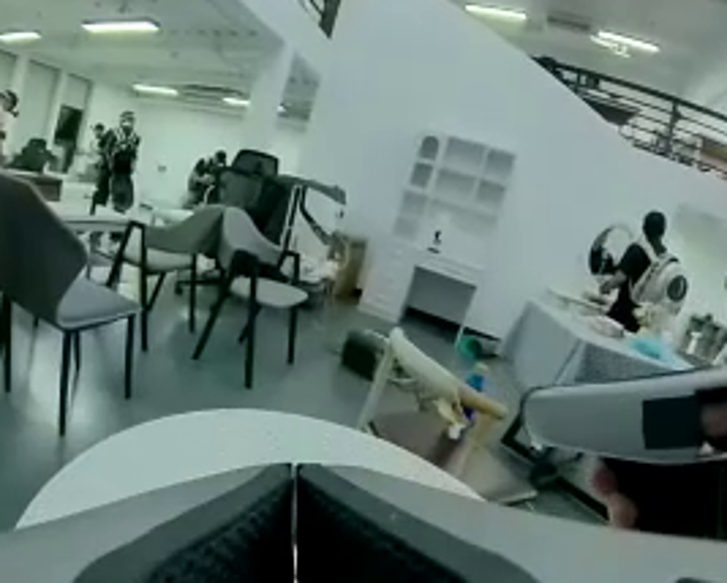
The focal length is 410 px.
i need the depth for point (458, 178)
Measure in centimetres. 439 cm
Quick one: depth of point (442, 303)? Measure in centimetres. 442 cm
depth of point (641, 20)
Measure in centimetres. 675 cm
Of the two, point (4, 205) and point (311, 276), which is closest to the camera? Point (4, 205)
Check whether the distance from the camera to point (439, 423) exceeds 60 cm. Yes
